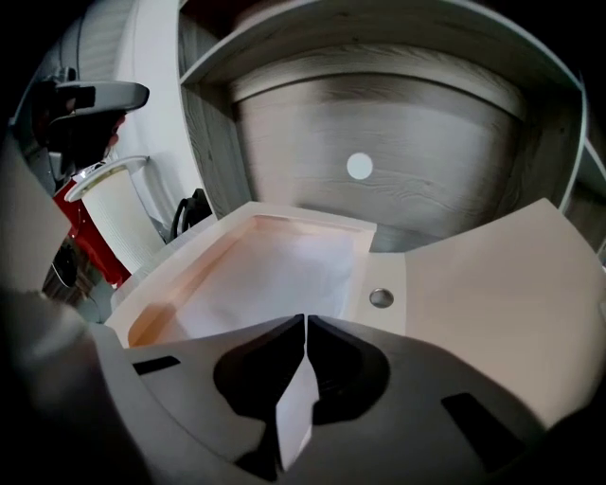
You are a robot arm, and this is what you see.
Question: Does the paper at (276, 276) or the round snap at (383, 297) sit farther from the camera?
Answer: The paper

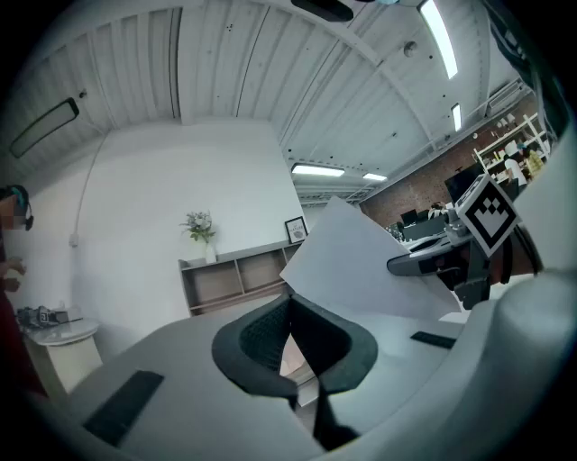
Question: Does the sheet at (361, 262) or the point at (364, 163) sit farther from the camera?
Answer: The point at (364, 163)

